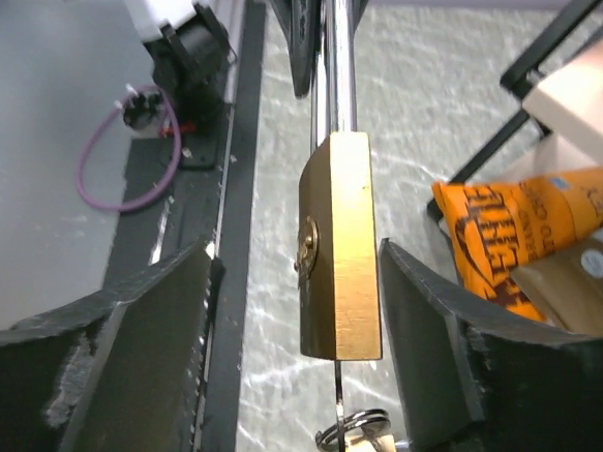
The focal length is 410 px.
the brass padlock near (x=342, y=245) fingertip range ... 6.6 cm
